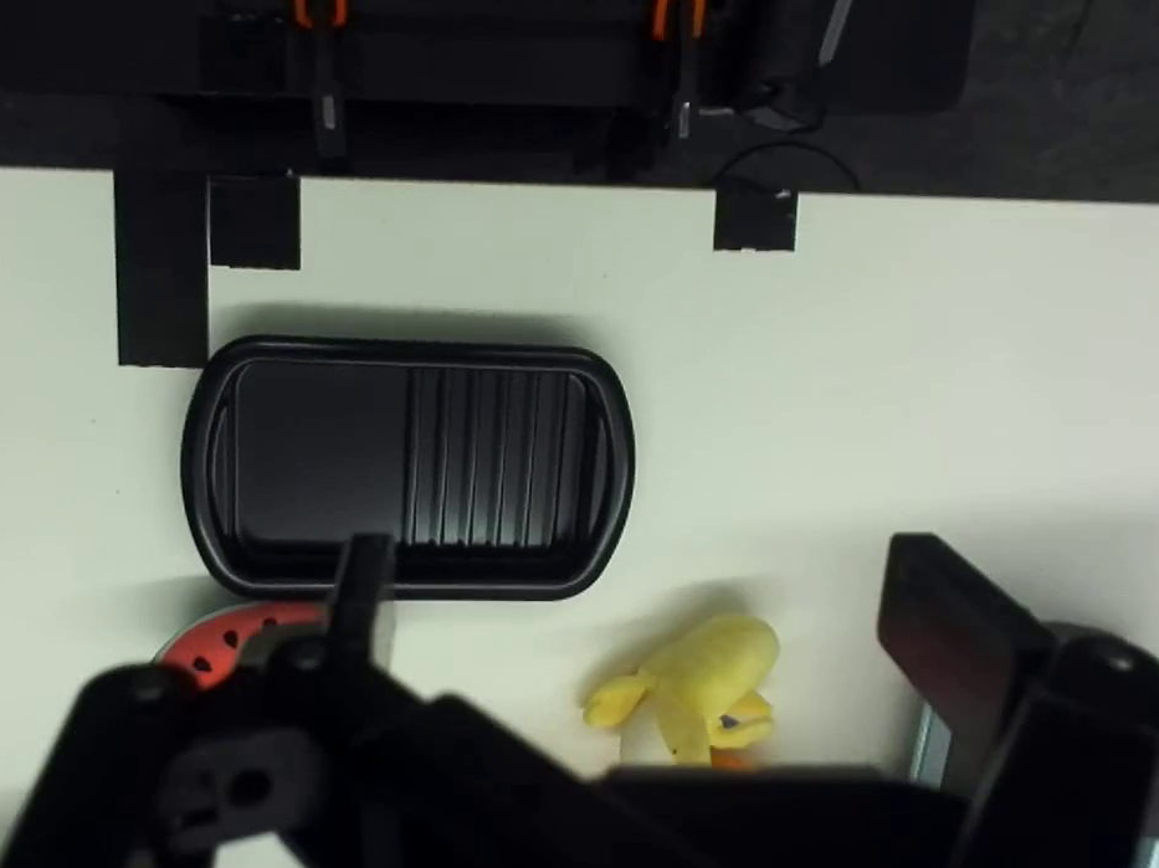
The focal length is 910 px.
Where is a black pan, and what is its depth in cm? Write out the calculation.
Position in the image: (404, 465)
Endpoints: (180, 466), (635, 470)
Span in the image = sqrt((635 - 180)^2 + (470 - 466)^2) = 455 px
True span ≈ 26.4 cm
Distance from the camera = focal length * true span / span in the image = 910 * 26.4 / 455 = 52.8 cm
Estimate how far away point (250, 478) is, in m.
0.54
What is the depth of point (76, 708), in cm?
10.7
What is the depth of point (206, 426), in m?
0.51
